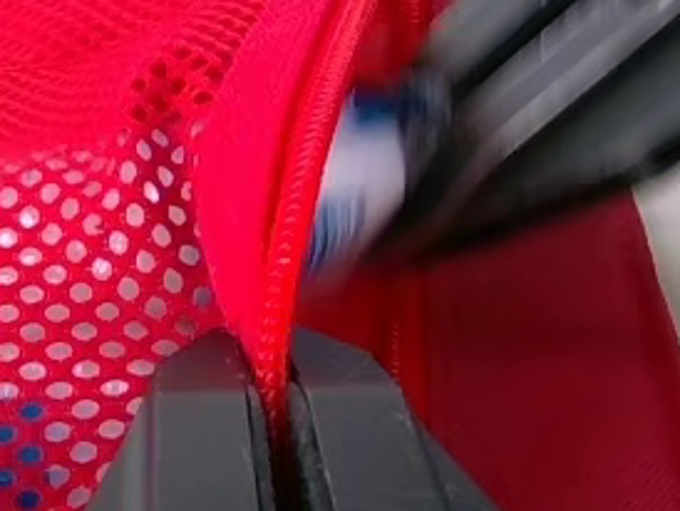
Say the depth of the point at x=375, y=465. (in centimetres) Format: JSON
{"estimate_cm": 6.9}
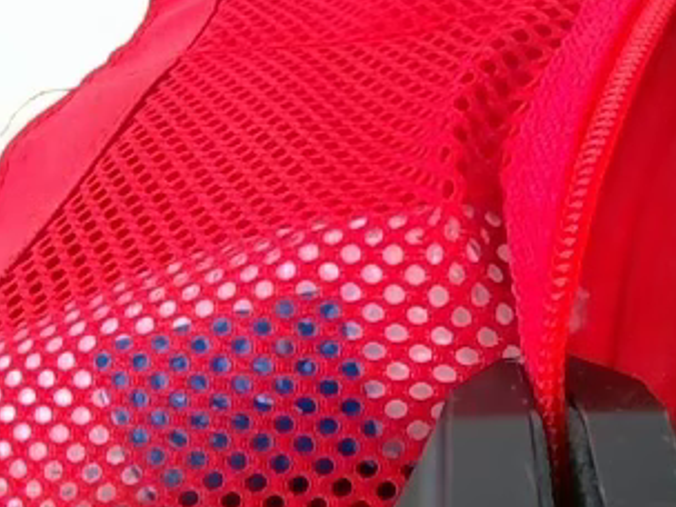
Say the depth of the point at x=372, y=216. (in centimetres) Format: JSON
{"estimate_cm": 12.4}
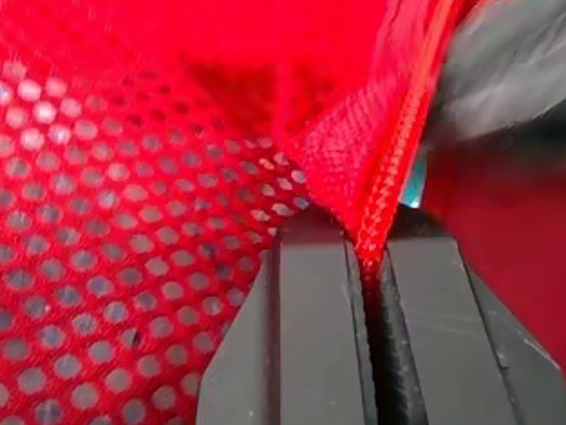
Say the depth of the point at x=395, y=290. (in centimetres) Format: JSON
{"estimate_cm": 7.1}
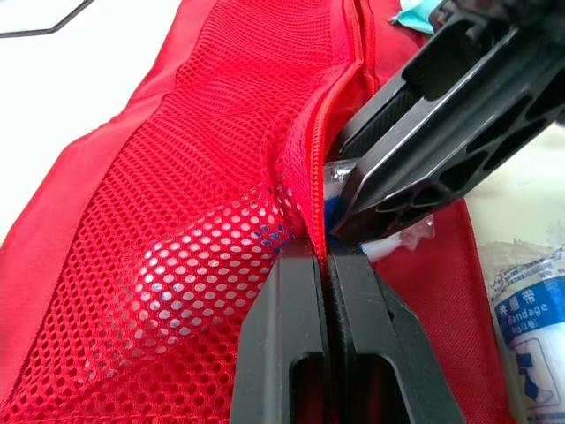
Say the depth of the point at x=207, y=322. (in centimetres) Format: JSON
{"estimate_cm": 9.9}
